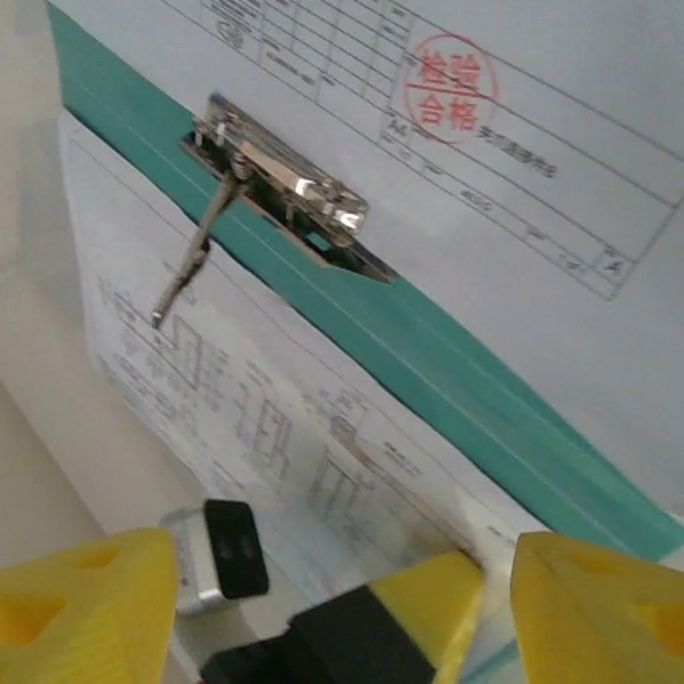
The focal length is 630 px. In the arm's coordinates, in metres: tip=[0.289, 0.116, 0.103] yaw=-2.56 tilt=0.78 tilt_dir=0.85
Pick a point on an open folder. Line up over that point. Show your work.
Open folder: at (467, 363)
Going straight down, the gripper lands at: (613, 310)
Offset right in the image ≈ -0.036 m
Offset up in the image ≈ -0.037 m
Image right, in the arm's axes = (cos(yaw), sin(yaw)) = (cos(-2.56), sin(-2.56)) = (-0.836, -0.549)
Image up, in the arm's axes = (-sin(yaw), cos(yaw)) = (0.549, -0.836)
Move = offset right × image right + offset up × image up = -0.036 × (-0.836, -0.549) + (-0.037) × (0.549, -0.836) = (0.010, 0.051) m
Target = tip + move = (0.289, 0.116) + (0.010, 0.051) = (0.299, 0.167) m
Distance to move = √(0.010² + 0.051²) = 0.052 m
Lined up before moving (within 0.02 m)? 0.052 ≥ 0.02, so no
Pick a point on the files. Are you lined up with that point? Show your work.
Files: at (627, 270)
Going straight down, the gripper lands at: (613, 310)
Offset right in the image ≈ 0.000 m
Offset up in the image ≈ 0.012 m
Image right, in the arm's axes = (cos(yaw), sin(yaw)) = (cos(-2.56), sin(-2.56)) = (-0.836, -0.549)
Image up, in the arm's axes = (-sin(yaw), cos(yaw)) = (0.549, -0.836)
Move = offset right × image right + offset up × image up = 0.000 × (-0.836, -0.549) + 0.012 × (0.549, -0.836) = (0.007, -0.010) m
Target = tip + move = (0.289, 0.116) + (0.007, -0.010) = (0.296, 0.106) m
Distance to move = √(0.007² + (-0.010)²) = 0.012 m
Lined up (within 0.02 m)? 0.012 < 0.02, so yes
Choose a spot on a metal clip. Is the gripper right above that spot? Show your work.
Metal clip: at (283, 190)
Going straight down, the gripper lands at: (613, 310)
Offset right in the image ≈ -0.112 m
Offset up in the image ≈ -0.005 m (as if seen from straight overhead; perspective puts the point's pixel above the landing spot)
Image right, in the arm's axes = (cos(yaw), sin(yaw)) = (cos(-2.56), sin(-2.56)) = (-0.836, -0.549)
Image up, in the arm's axes = (-sin(yaw), cos(yaw)) = (0.549, -0.836)
Move = offset right × image right + offset up × image up = -0.112 × (-0.836, -0.549) + (-0.005) × (0.549, -0.836) = (0.091, 0.066) m
Target = tip + move = (0.289, 0.116) + (0.091, 0.066) = (0.380, 0.182) m
Distance to move = √(0.091² + 0.066²) = 0.112 m
Lined up (within 0.02 m)? 0.112 ≥ 0.02, so no
